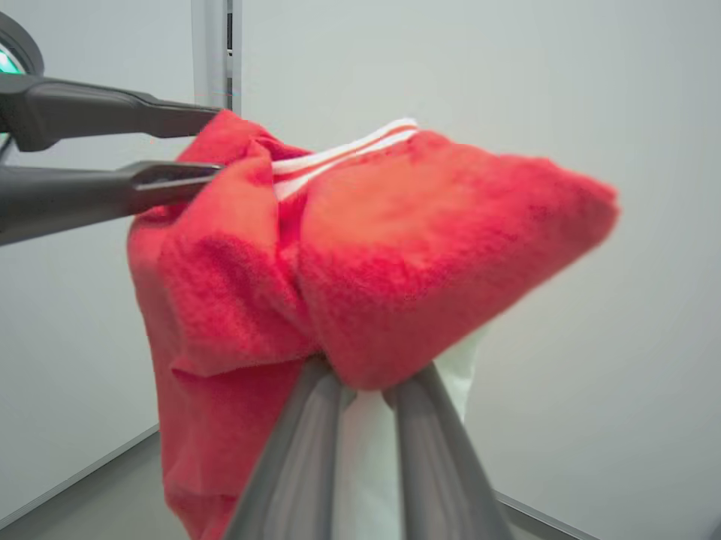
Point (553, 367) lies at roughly 0.554 m from the camera.
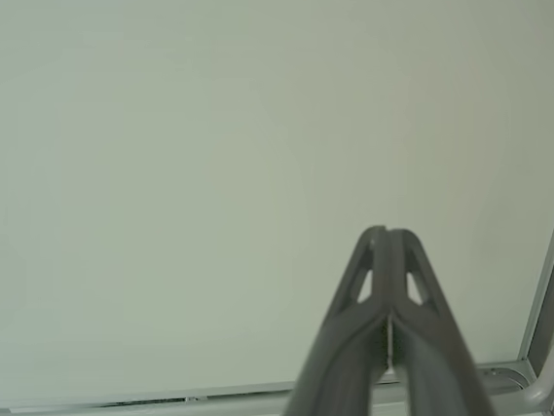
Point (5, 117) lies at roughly 0.700 m from the camera.
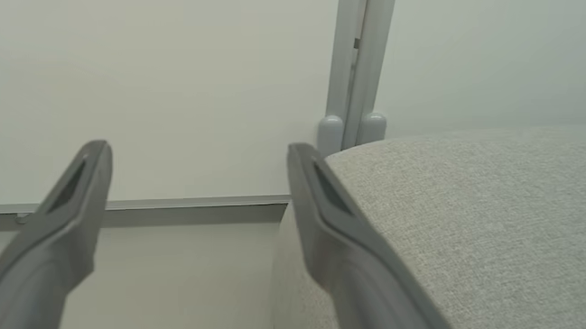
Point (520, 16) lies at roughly 0.703 m from the camera.
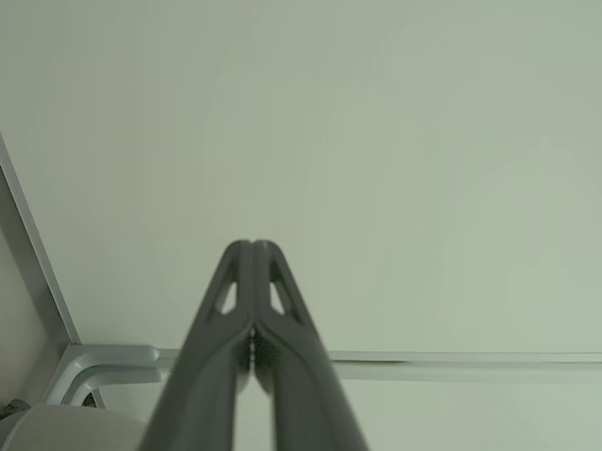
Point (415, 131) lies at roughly 0.649 m from the camera.
